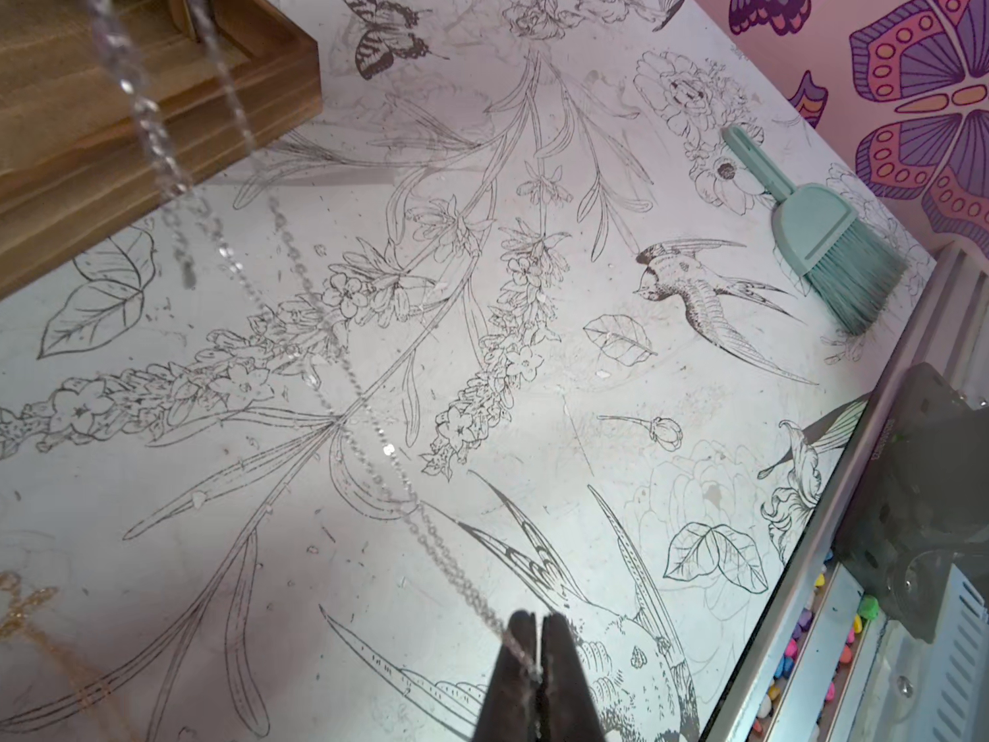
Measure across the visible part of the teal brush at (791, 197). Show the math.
Real size ≈ 19.4 cm
Edge pixels: (732, 126), (882, 306)
Size in the image = √((882 - 732)² + (306 - 126)²) = 234 px
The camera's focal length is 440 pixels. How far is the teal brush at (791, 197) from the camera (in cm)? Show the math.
Distance from the camera = focal length · real size / size in the image = 440 · 19.4 / 234 = 36.5 cm
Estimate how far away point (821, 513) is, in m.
0.278
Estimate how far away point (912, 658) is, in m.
0.253
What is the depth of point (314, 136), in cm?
25.1
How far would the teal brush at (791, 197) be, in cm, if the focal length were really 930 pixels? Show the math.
Distance from the camera = focal length · real size / size in the image = 930 · 19.4 / 234 = 77.1 cm
